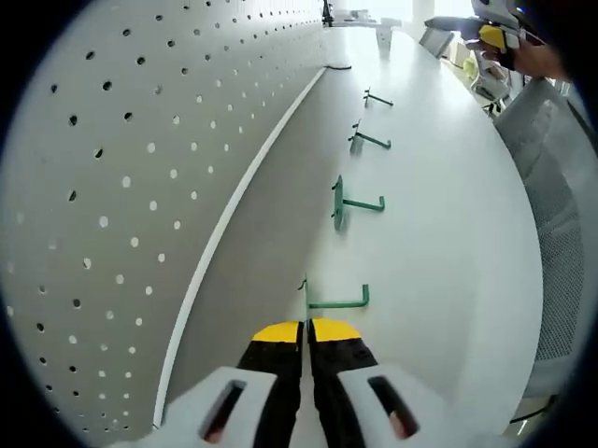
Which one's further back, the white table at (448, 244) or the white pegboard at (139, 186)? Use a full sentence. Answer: Of the white table at (448, 244) and the white pegboard at (139, 186), the one with the larger depth is the white table.
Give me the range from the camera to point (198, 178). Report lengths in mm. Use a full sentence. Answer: The depth of point (198, 178) is 132 millimeters.
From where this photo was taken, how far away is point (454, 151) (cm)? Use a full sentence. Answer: Relative to the camera, point (454, 151) sits at a depth of 17.2 centimeters.
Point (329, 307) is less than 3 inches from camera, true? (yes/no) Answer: no
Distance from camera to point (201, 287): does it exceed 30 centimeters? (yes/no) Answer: no
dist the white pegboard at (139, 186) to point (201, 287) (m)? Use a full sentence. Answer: The 3D distance between the white pegboard at (139, 186) and point (201, 287) comes to 0.100 meters.
